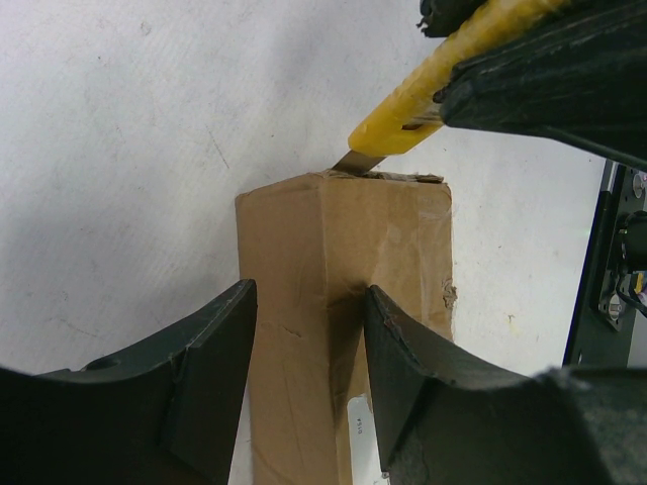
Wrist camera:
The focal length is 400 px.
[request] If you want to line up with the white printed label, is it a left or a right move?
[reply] Right
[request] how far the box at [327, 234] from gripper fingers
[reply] 29 mm
